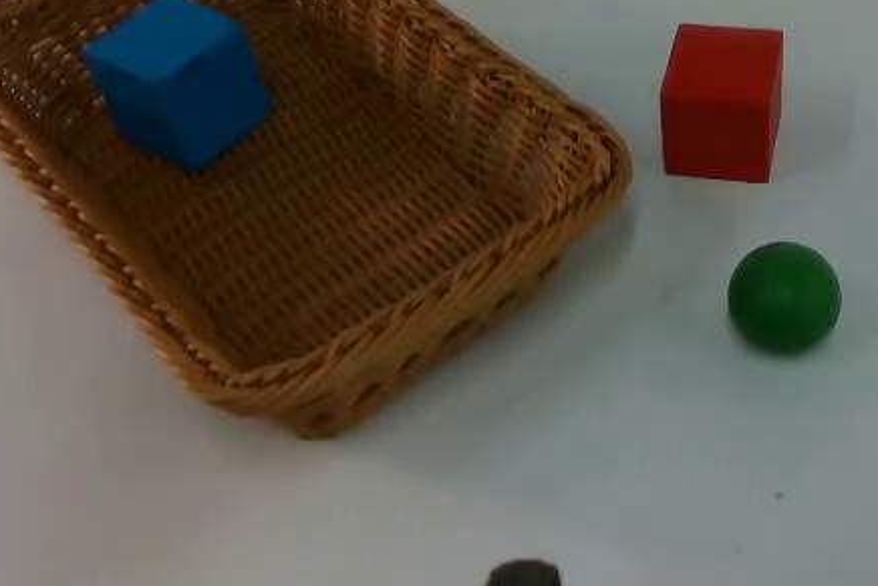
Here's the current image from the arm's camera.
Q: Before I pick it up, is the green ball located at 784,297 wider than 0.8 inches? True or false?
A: True
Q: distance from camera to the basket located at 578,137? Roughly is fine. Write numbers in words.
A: Nineteen inches
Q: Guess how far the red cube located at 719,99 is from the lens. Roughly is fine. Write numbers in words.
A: Twenty inches
